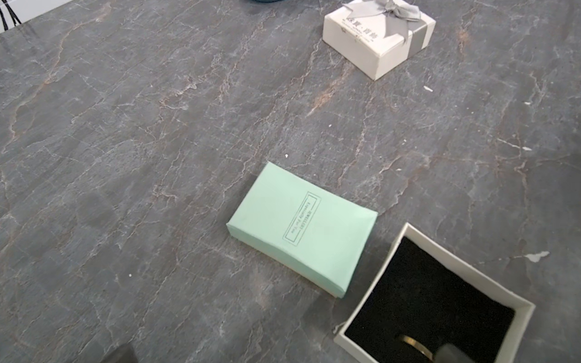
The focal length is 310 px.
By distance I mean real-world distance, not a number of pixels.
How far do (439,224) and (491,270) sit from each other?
0.130 ft

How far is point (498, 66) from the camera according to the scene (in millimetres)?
291

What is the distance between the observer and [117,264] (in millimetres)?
210

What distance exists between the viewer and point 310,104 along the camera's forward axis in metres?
0.28

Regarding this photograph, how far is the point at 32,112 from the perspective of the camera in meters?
0.28

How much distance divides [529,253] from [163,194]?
0.26 meters

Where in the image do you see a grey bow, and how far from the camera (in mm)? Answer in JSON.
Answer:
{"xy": [399, 11], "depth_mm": 291}

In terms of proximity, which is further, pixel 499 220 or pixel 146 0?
pixel 146 0

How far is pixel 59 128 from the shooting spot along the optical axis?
272 millimetres

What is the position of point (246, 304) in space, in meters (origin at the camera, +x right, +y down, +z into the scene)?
(-0.028, 0.073, 0.195)

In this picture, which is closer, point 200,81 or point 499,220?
point 499,220

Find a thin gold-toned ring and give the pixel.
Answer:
(415,343)

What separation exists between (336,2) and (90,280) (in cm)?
34.7

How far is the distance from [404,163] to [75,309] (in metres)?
0.25

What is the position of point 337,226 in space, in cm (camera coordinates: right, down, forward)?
(2.8, 2.6, 18.7)

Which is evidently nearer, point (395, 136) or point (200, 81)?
point (395, 136)

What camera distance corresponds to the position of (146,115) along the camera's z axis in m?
0.28

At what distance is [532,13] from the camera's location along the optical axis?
32.8 cm

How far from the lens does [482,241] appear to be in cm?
21.0
